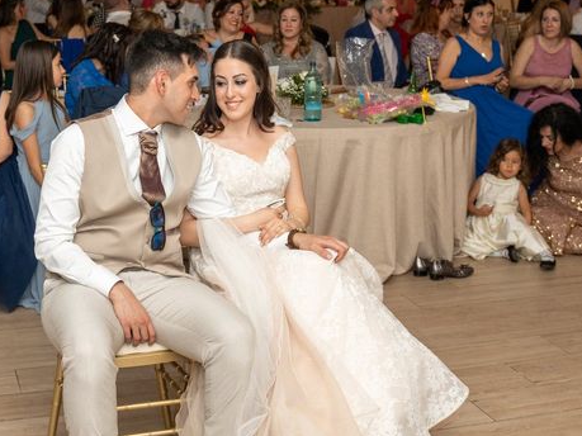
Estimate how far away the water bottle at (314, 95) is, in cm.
543.0
